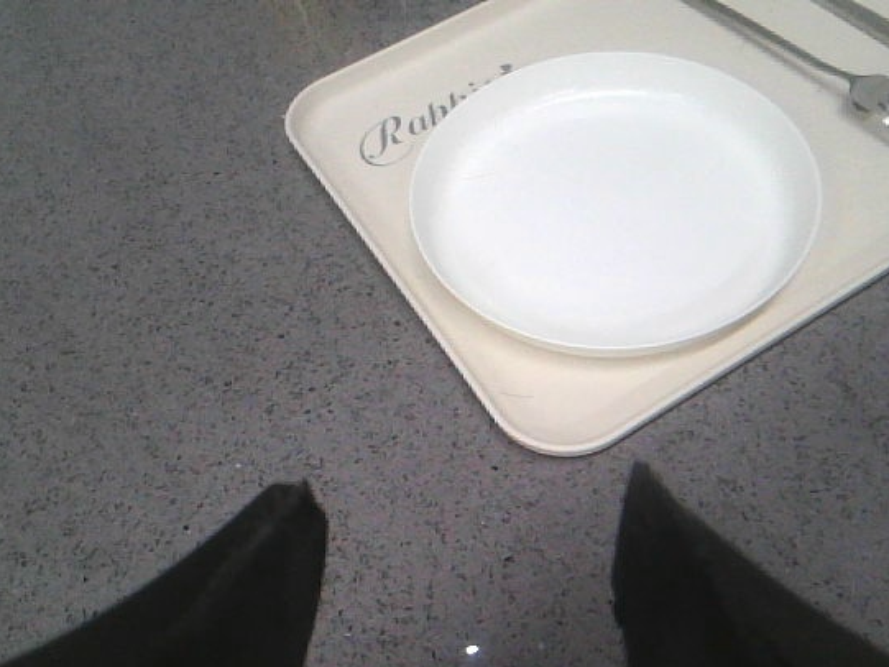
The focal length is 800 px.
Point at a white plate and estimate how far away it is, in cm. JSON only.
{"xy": [612, 204], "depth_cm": 38.4}
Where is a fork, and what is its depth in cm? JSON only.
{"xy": [879, 94], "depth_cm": 40.2}
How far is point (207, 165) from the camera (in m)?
0.43
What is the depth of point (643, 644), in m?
0.11
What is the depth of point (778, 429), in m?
0.32
